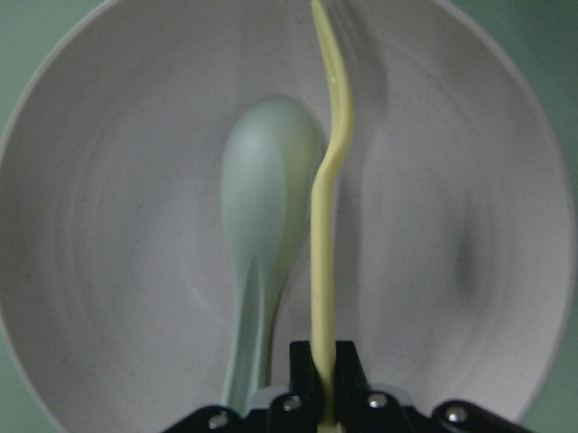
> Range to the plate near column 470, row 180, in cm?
15
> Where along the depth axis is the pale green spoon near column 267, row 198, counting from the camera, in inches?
6
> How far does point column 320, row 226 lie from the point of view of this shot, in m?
0.14
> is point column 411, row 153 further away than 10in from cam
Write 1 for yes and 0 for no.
0
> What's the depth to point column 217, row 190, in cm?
16
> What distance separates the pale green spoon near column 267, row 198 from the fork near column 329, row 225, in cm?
2
